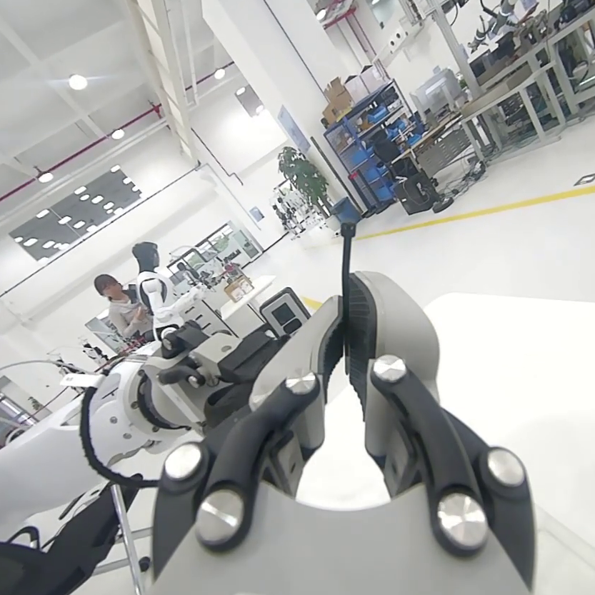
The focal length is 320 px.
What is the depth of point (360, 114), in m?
4.540
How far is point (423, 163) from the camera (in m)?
4.027
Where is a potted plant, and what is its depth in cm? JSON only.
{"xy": [302, 174], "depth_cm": 536.0}
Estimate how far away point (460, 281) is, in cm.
211.0
